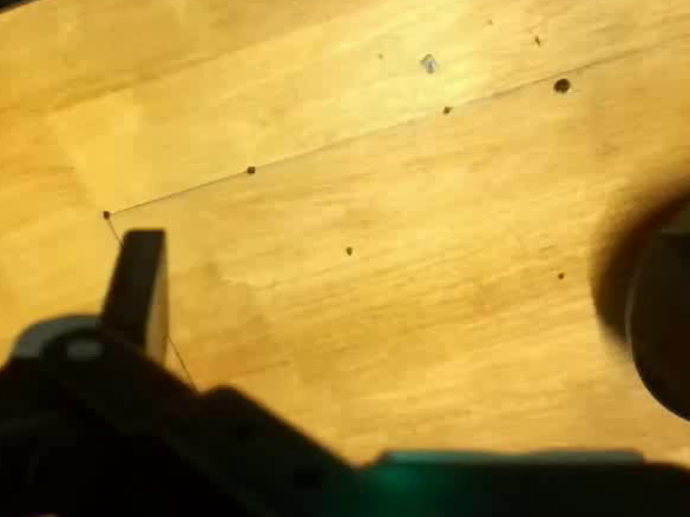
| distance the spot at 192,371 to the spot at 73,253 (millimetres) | 120 |
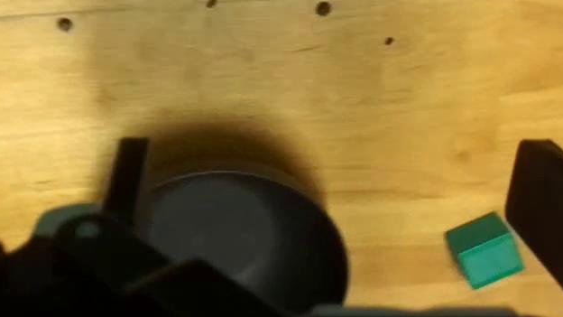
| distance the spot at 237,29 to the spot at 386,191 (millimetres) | 157 |
